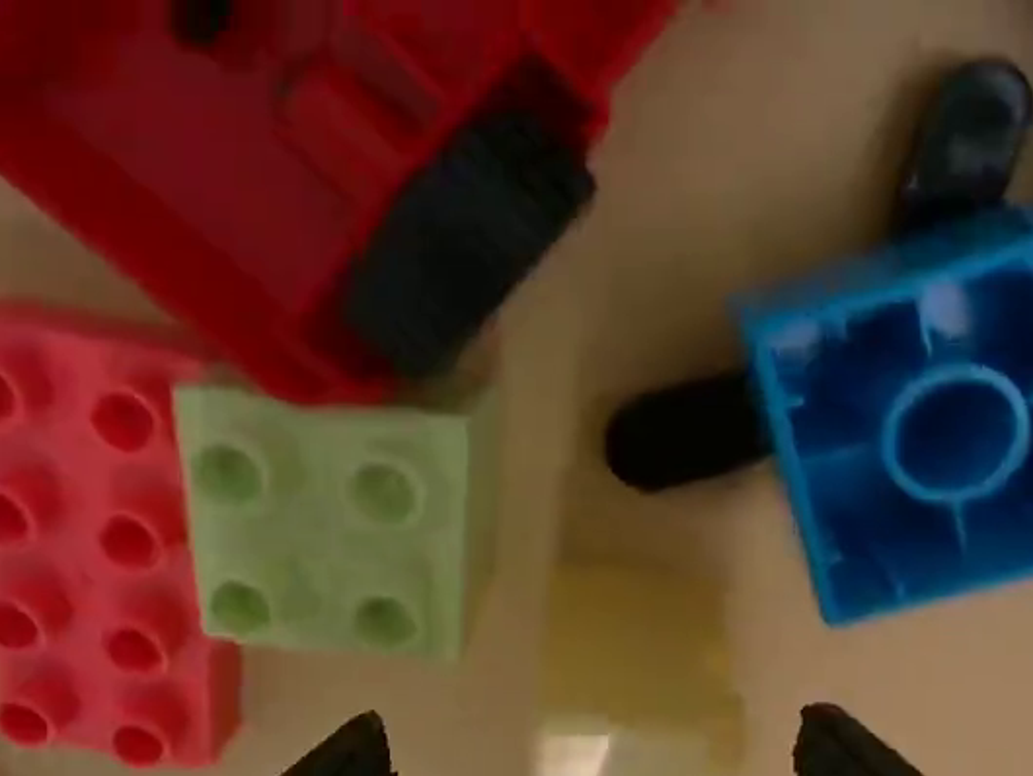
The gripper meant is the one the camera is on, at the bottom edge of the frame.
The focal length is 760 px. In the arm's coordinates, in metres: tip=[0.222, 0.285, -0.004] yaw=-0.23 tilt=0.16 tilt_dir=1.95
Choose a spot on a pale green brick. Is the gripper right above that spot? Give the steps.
Pale green brick: at (326, 517)
Spot straight below the gripper: (597, 751)
Offset right in the image ≈ -0.031 m
Offset up in the image ≈ 0.031 m
Image right, in the arm's axes = (cos(yaw), sin(yaw)) = (cos(-0.23), sin(-0.23)) = (0.974, -0.228)
Image up, in the arm's axes = (-sin(yaw), cos(yaw)) = (0.228, 0.974)
Move = offset right × image right + offset up × image up = -0.031 × (0.974, -0.228) + 0.031 × (0.228, 0.974) = (-0.023, 0.037) m
New position = tip + move = (0.222, 0.285) + (-0.023, 0.037) = (0.199, 0.322) m
Distance to move = √((-0.023)² + 0.037²) = 0.044 m
Lined up (within 0.02 m)? 0.044 ≥ 0.02, so no
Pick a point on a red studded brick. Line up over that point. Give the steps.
Red studded brick: at (100, 529)
Spot straight below the gripper: (597, 751)
Offset right in the image ≈ -0.066 m
Offset up in the image ≈ 0.026 m
Image right, in the arm's axes = (cos(yaw), sin(yaw)) = (cos(-0.23), sin(-0.23)) = (0.974, -0.228)
Image up, in the arm's axes = (-sin(yaw), cos(yaw)) = (0.228, 0.974)
Move = offset right × image right + offset up × image up = -0.066 × (0.974, -0.228) + 0.026 × (0.228, 0.974) = (-0.058, 0.040) m
New position = tip + move = (0.222, 0.285) + (-0.058, 0.040) = (0.164, 0.325) m
Distance to move = √((-0.058)² + 0.040²) = 0.070 m
Lined up to begin with (within 0.02 m)? 0.070 ≥ 0.02, so no
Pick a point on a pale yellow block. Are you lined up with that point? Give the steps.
Pale yellow block: at (638, 656)
Spot straight below the gripper: (597, 751)
Offset right in the image ≈ 0.005 m
Offset up in the image ≈ 0.014 m
Image right, in the arm's axes = (cos(yaw), sin(yaw)) = (cos(-0.23), sin(-0.23)) = (0.974, -0.228)
Image up, in the arm's axes = (-sin(yaw), cos(yaw)) = (0.228, 0.974)
Move = offset right × image right + offset up × image up = 0.005 × (0.974, -0.228) + 0.014 × (0.228, 0.974) = (0.008, 0.012) m
New position = tip + move = (0.222, 0.285) + (0.008, 0.012) = (0.230, 0.297) m
Distance to move = √(0.008² + 0.012²) = 0.014 m
Lined up (within 0.02 m)? 0.014 < 0.02, so yes
